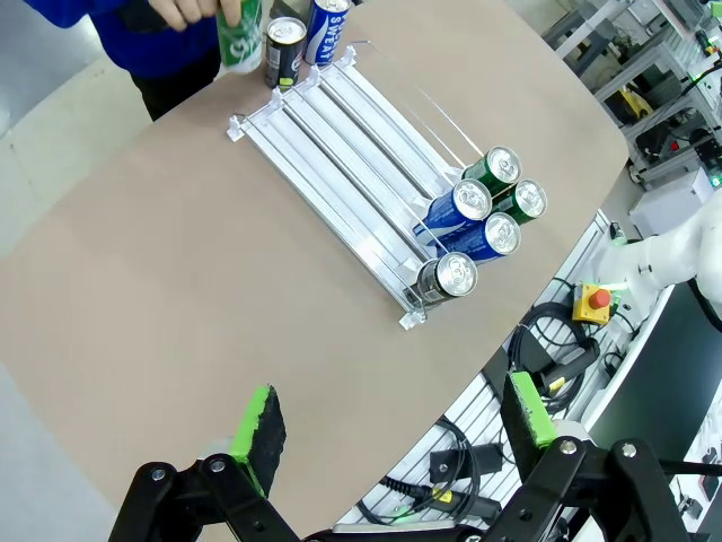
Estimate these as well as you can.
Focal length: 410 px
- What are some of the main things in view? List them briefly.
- Drink cans, a sloped rack, a table, gripper fingers, cables
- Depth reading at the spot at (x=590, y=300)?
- Close to 748 mm.
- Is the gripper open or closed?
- The gripper is open, with its two fingers spread wide apart.
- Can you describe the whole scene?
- A pale rack with several channels sits on a tan tabletop, with green, blue and dark drink cans at both ends. A person in a blue top is holding a green can at the upper left. Black gripper fingers with bright green parts reach in from the bottom, and cables and white equipment are visible on the right.
